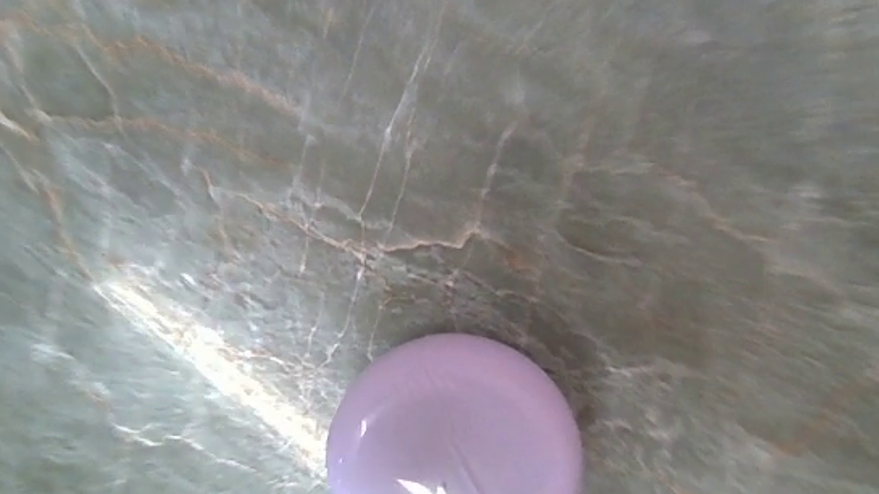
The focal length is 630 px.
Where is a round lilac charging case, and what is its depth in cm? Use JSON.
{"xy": [457, 460], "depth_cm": 11.4}
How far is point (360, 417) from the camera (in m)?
0.118
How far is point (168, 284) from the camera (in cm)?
13.5
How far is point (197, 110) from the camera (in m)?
0.127
